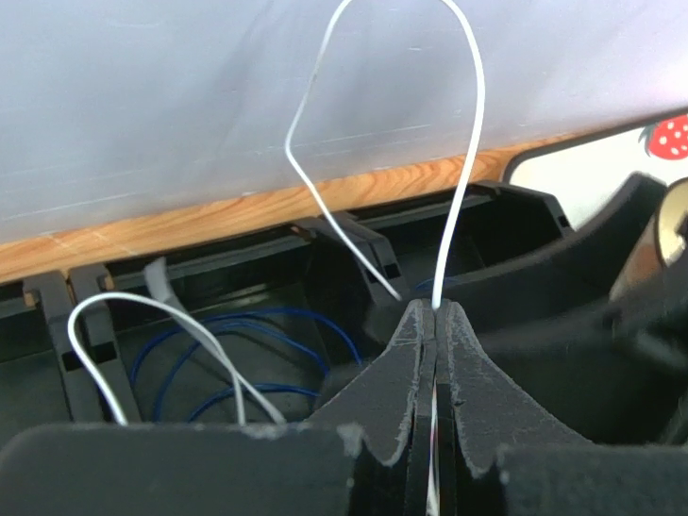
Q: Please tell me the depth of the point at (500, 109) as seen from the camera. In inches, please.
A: Its depth is about 14.7 in.
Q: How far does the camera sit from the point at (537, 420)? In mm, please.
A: Looks like 78 mm.
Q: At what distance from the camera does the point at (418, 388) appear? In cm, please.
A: It's 9.2 cm away.
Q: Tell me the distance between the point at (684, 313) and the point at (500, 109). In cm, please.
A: My estimate is 26.5 cm.
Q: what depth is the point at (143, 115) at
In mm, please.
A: About 256 mm.
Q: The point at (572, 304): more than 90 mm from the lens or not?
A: Yes
